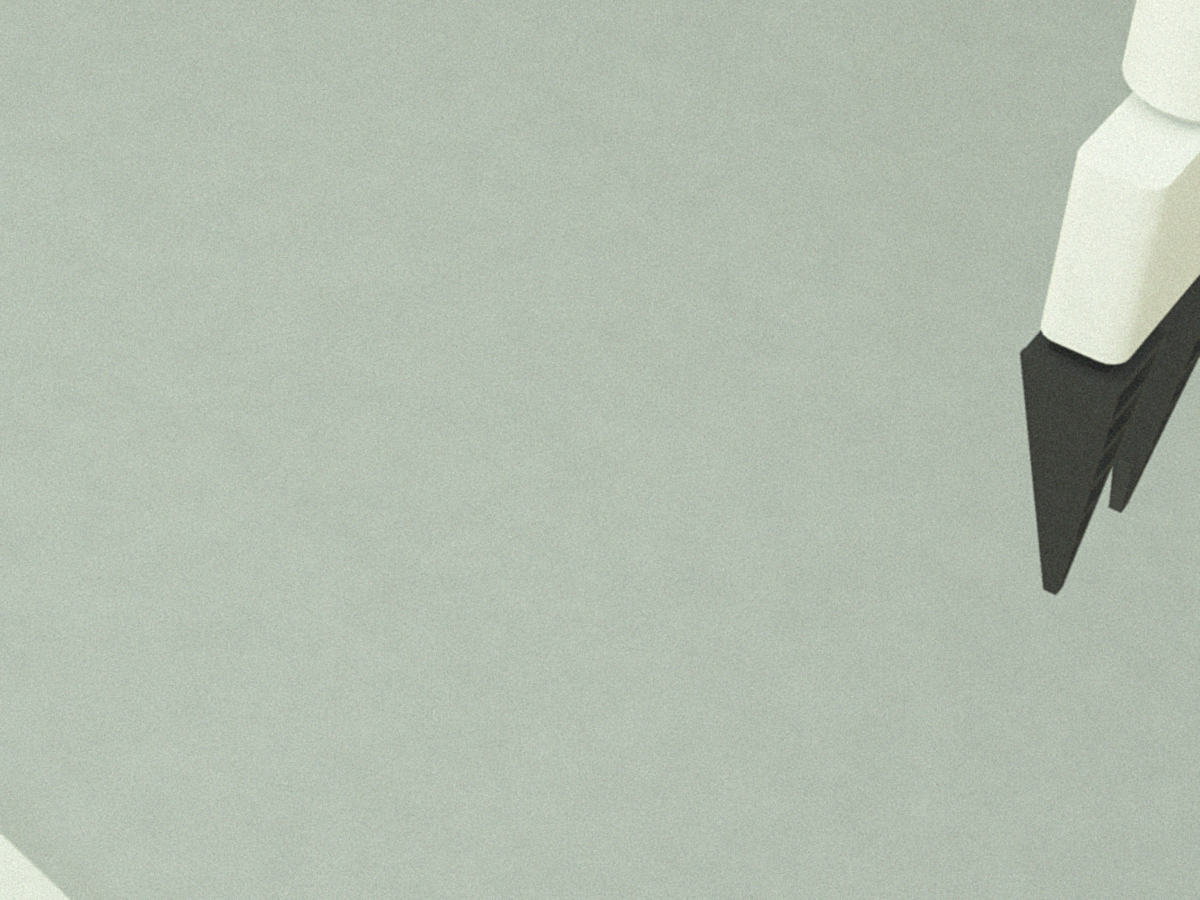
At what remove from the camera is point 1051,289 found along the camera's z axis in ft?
2.67

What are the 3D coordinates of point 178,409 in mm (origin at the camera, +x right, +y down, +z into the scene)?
(-381, -37, 2715)

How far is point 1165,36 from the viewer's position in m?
0.79

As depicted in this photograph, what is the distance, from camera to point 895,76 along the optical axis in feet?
11.03

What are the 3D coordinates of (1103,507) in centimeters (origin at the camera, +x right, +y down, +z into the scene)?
(47.5, 5.4, 283.6)

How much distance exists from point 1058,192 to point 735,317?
475mm

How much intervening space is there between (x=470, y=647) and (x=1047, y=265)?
895 mm

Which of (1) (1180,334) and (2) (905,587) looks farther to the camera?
(2) (905,587)

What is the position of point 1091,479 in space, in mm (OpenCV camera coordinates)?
(140, 8, 853)

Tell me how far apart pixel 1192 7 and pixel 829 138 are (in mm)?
2476

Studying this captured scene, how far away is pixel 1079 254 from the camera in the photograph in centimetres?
80.0

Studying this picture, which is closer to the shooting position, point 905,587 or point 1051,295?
point 1051,295

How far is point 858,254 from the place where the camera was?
3084 millimetres

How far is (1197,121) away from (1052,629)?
192.5 centimetres

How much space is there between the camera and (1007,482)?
2.84 m

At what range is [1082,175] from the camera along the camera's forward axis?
786 millimetres

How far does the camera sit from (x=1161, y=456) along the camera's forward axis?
291.2cm

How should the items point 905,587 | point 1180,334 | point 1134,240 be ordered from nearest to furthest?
1. point 1134,240
2. point 1180,334
3. point 905,587

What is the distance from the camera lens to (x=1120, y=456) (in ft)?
3.04

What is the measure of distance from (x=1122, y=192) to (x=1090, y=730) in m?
1.86

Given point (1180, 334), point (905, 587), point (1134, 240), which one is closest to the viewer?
point (1134, 240)

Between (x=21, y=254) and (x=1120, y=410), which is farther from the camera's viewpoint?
(x=21, y=254)

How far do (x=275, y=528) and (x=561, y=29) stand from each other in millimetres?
912
